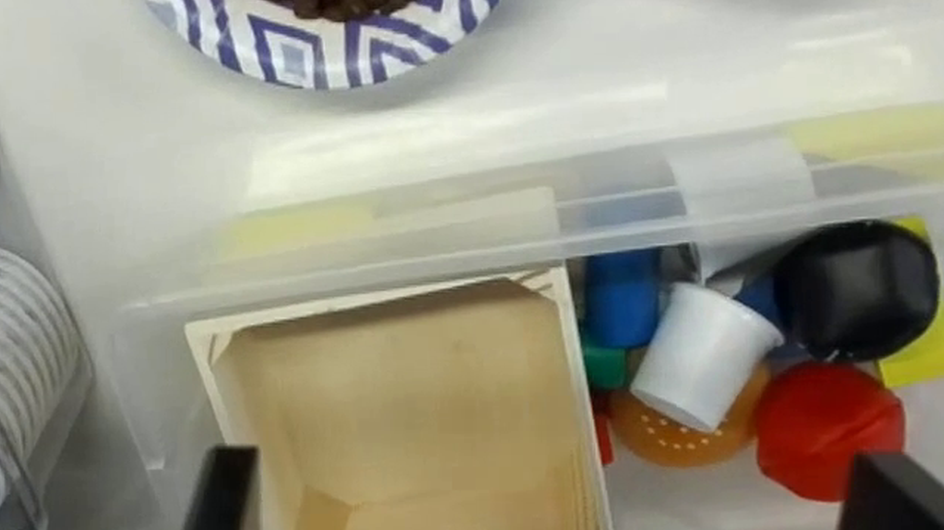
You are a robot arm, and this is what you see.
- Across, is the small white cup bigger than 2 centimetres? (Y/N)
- Y.
